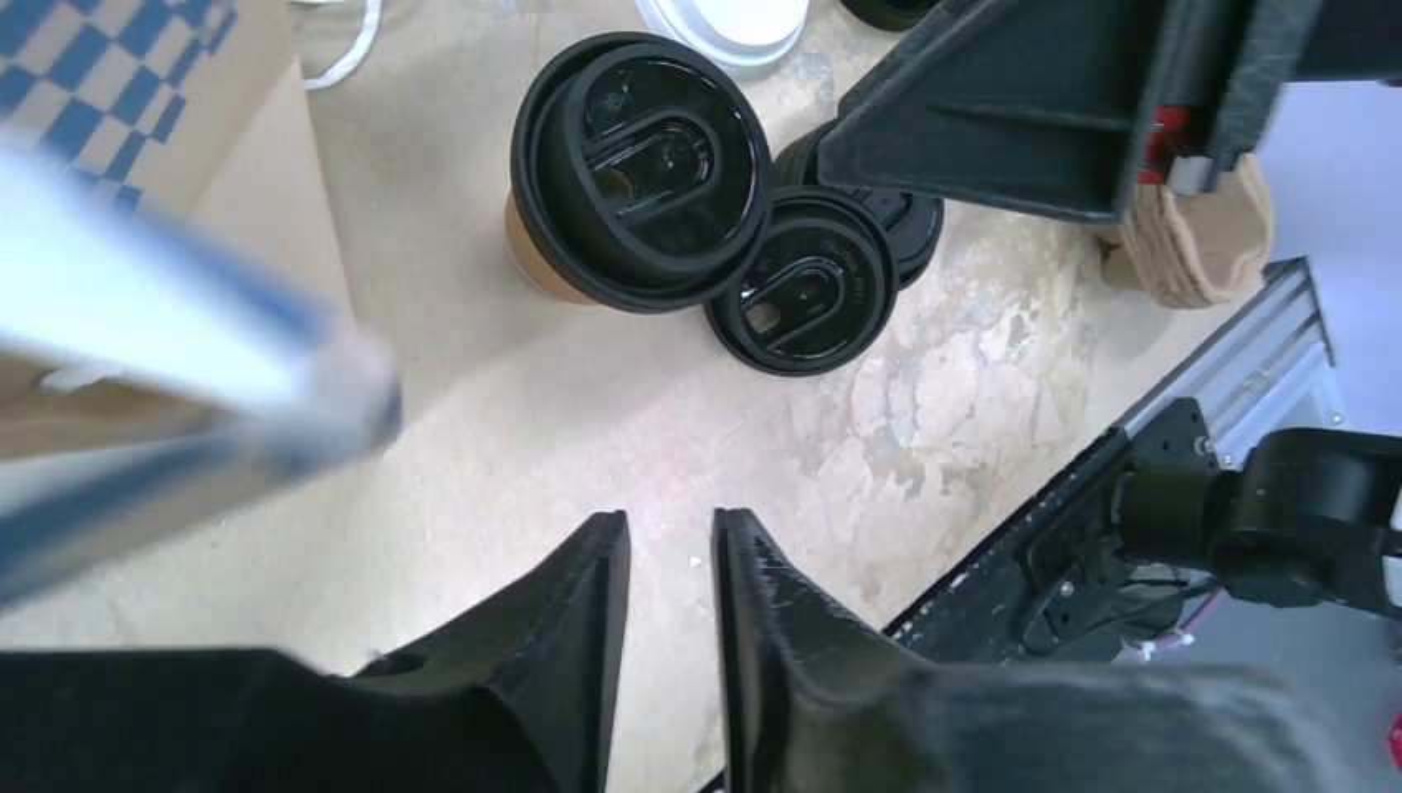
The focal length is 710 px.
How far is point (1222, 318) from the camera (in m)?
0.54
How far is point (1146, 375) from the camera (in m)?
0.49
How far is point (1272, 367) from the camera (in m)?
0.56
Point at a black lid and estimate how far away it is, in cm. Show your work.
Pixel: (801, 314)
Edge pixels: (762, 370), (862, 206)
Apparent size = √((862 − 762)² + (370 − 206)²) = 192 px
Real size ≈ 8.4 cm
Depth = focal length × real size / apparent size = 710 × 8.4 / 192 = 31.1 cm
